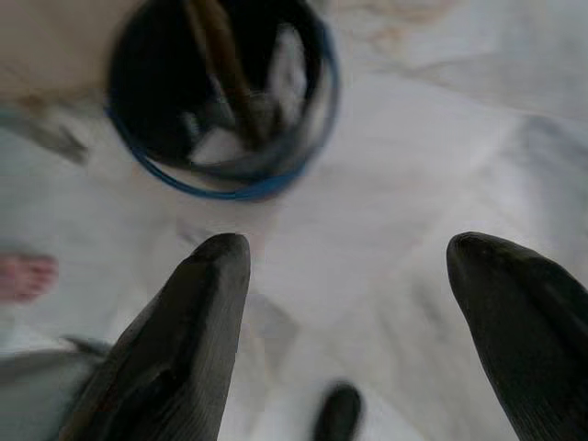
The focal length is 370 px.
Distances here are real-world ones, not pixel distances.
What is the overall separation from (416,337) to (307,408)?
0.220 metres

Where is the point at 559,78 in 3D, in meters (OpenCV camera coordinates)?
(0.576, -0.294, 0.793)

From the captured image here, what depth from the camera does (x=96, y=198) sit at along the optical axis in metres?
0.820

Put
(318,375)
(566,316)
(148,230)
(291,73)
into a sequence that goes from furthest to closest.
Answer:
(148,230) > (318,375) > (291,73) > (566,316)

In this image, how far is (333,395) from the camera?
24.14 inches

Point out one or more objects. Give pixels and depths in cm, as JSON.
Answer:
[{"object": "bin", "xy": [224, 101], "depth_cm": 54.8}]

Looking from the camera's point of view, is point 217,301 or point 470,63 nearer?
point 217,301

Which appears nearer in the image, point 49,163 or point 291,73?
point 291,73

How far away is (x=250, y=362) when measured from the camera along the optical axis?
656 millimetres

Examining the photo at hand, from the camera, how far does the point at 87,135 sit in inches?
33.36

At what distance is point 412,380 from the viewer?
2.029 ft

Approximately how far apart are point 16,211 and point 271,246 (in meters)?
0.600

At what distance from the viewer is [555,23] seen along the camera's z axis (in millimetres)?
816

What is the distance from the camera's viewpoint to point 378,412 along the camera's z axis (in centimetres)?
61.3

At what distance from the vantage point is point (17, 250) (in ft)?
2.700

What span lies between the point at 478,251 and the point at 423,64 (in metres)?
0.835

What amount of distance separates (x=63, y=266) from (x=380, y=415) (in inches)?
27.45

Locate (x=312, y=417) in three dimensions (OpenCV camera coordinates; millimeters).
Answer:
(38, 336, 622)
